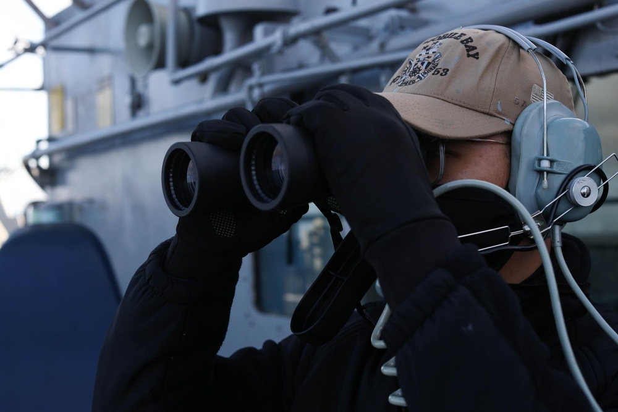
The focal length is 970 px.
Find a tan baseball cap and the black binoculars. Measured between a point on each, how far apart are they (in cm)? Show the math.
Tan baseball cap: at (471, 84), depth ≈ 118.6 cm
Black binoculars: at (245, 173), depth ≈ 103.4 cm
Gap across the image ≈ 28.9 cm
Depth gap = 118.6 - 103.4 = 15.2 cm
Straight-line distance = sqrt(gap across the image^2 + depth gap^2) = sqrt(28.9^2 + 15.2^2) = 32.7 cm
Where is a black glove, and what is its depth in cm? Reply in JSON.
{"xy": [377, 184], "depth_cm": 98.7}
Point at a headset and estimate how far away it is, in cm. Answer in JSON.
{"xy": [555, 151], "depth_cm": 114.0}
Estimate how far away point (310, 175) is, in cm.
100.6
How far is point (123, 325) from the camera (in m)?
1.245
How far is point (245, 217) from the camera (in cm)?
121.6
